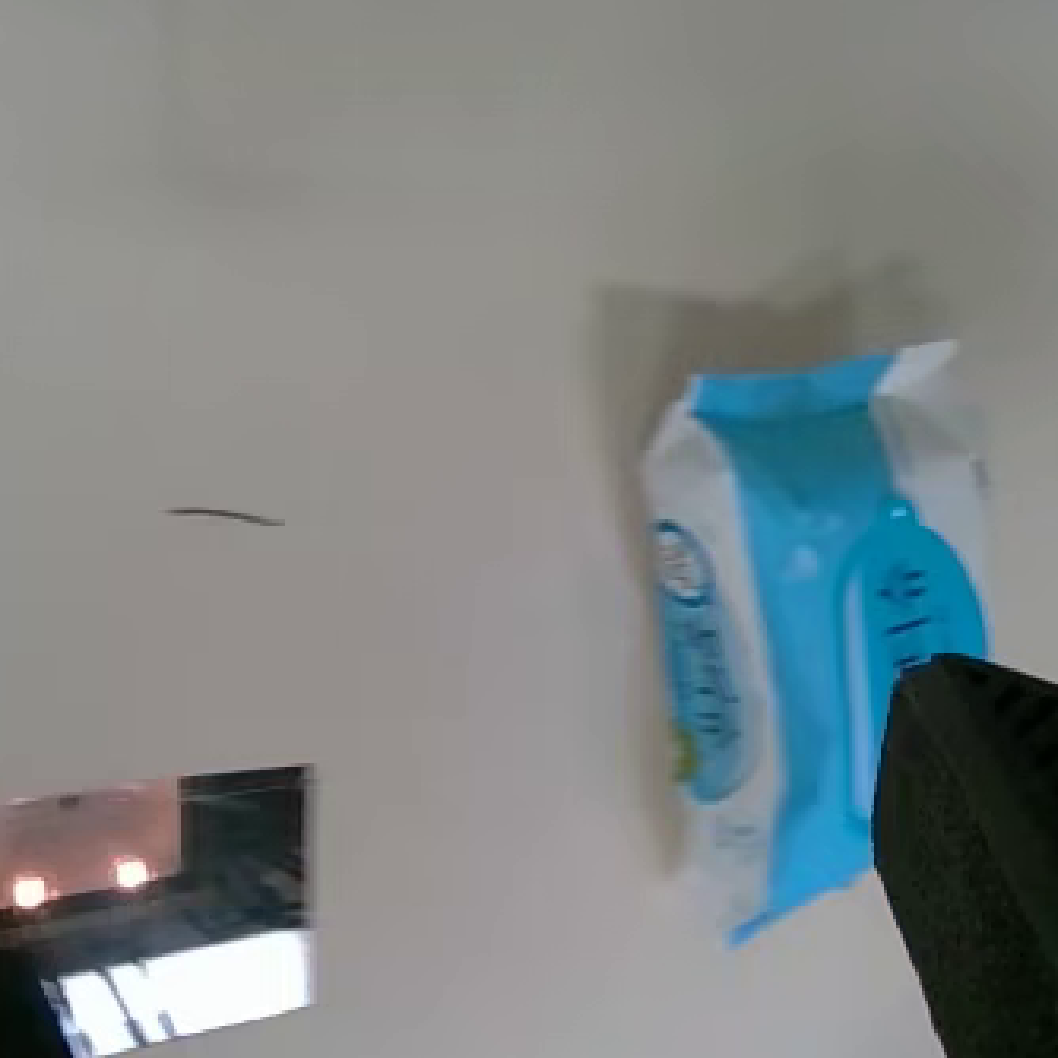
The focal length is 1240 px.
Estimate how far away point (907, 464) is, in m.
0.284
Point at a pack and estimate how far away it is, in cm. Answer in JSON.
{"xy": [815, 638], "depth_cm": 26.9}
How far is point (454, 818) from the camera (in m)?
0.297
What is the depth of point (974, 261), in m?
0.353
